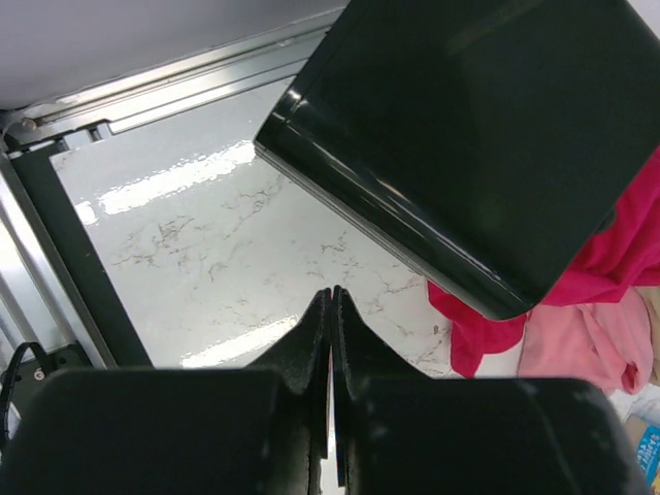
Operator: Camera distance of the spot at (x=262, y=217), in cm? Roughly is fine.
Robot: roughly 38 centimetres
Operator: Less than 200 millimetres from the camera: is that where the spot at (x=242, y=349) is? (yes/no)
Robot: no
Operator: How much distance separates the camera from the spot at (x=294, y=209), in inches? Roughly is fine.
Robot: roughly 15 inches
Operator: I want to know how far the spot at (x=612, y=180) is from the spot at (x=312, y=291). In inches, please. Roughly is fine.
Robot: roughly 10 inches
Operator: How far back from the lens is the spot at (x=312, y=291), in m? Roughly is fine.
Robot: roughly 0.41 metres
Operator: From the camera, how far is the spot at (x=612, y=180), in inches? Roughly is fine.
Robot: roughly 9 inches
